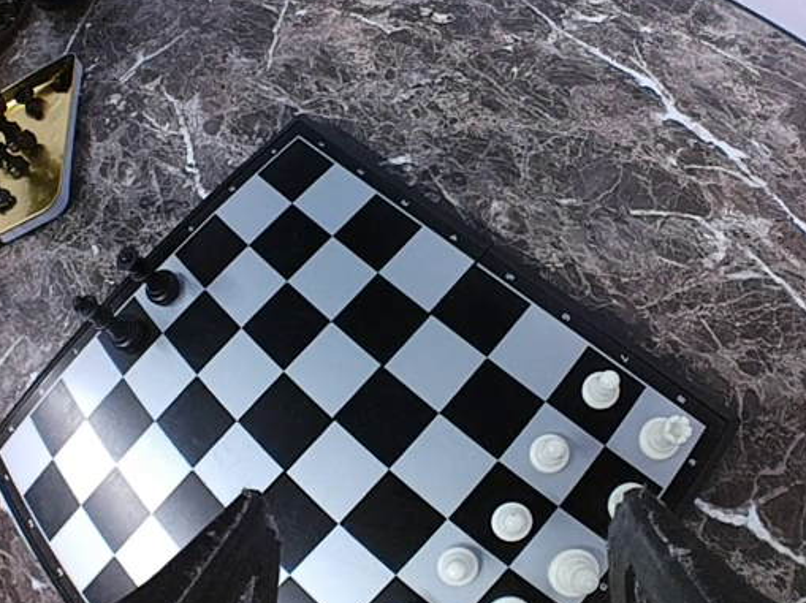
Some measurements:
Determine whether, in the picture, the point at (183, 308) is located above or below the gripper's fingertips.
Above.
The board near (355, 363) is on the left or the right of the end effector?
Left.
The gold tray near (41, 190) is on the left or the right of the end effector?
Left.
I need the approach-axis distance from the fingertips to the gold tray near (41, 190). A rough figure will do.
24 cm.
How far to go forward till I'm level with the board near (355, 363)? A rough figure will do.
13 cm.
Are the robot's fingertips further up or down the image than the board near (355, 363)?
Down.
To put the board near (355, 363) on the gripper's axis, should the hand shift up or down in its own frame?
Down.
